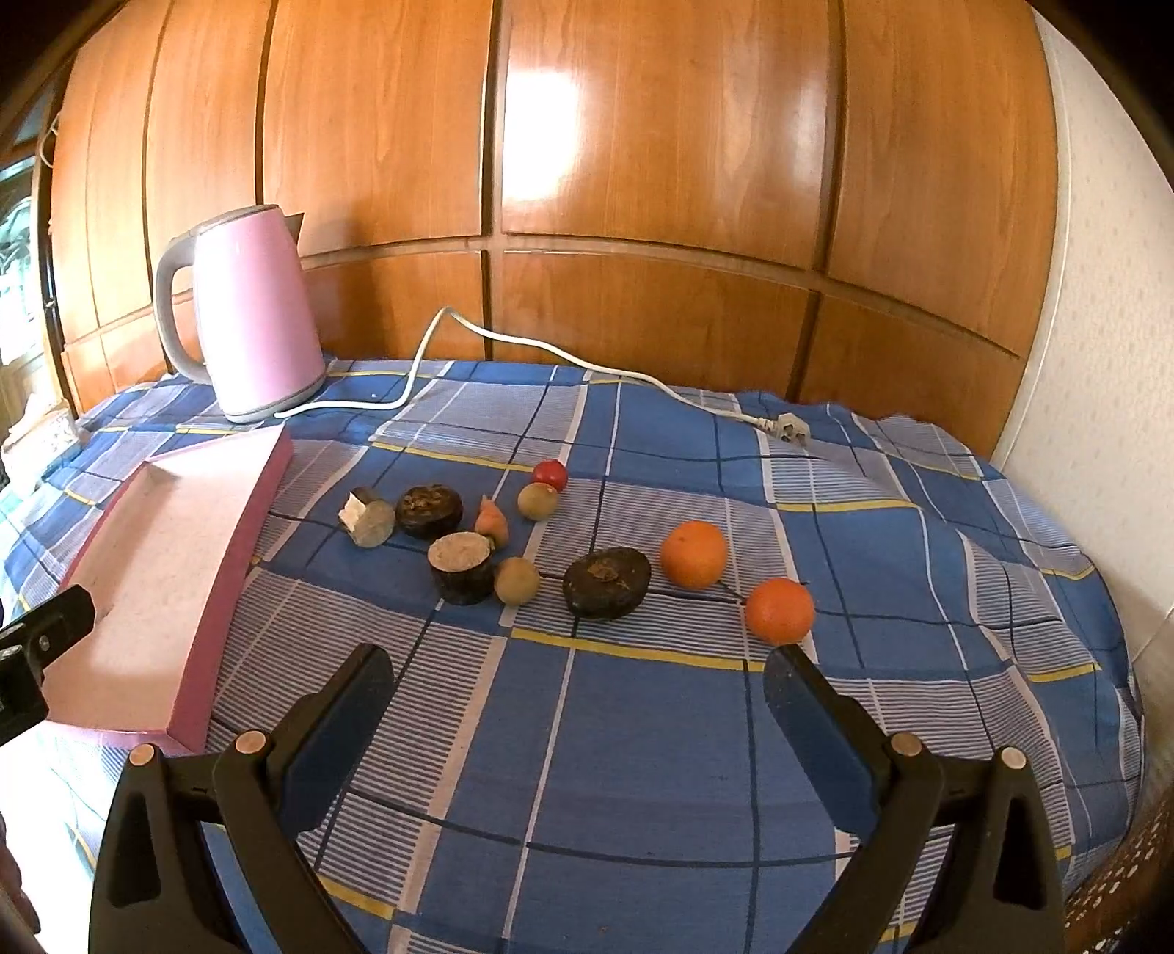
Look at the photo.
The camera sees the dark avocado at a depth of 22.8 centimetres.
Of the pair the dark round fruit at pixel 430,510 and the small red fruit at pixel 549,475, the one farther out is the small red fruit.
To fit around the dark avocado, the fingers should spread 4.6 centimetres.
